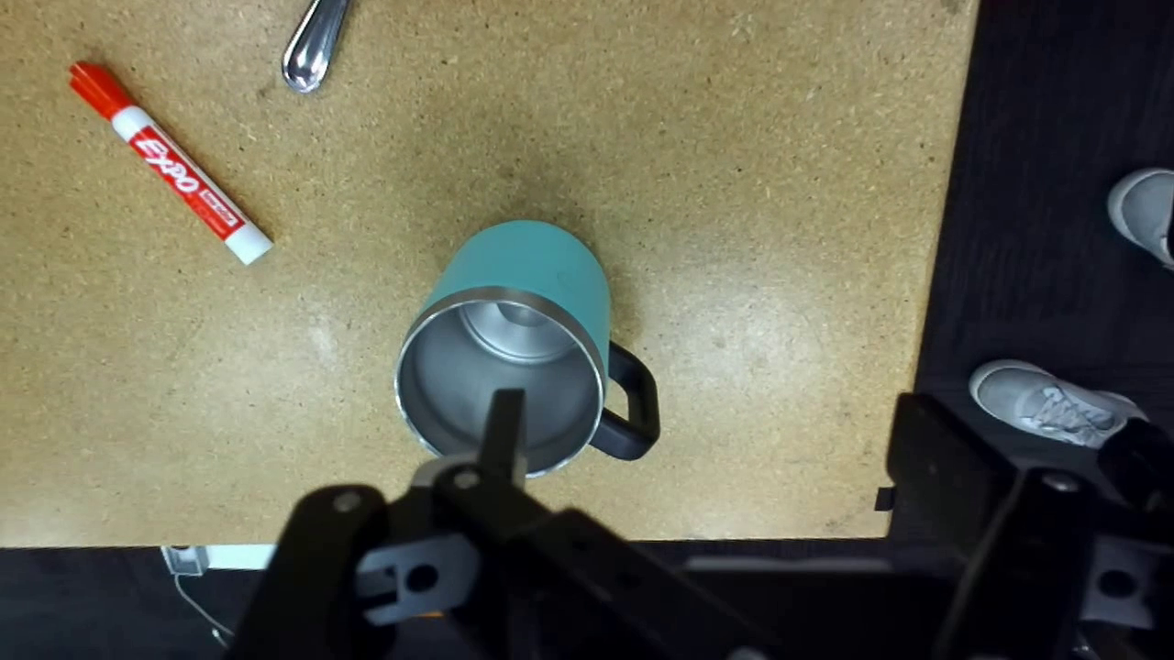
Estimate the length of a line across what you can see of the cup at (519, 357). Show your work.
Real span ≈ 12.9 cm
Endpoints: (498, 226), (539, 474)
Apparent span = √((539 - 498)² + (474 - 226)²) = 251 px
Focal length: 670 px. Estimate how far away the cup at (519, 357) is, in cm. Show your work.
Depth = focal length · real span / apparent span = 670 · 12.9 / 251 = 34.4 cm
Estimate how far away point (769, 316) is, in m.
0.391
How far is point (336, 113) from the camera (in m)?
0.358
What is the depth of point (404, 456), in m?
0.457
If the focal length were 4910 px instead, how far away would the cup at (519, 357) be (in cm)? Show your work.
Depth = focal length · real span / apparent span = 4910 · 12.9 / 251 = 252.3 cm
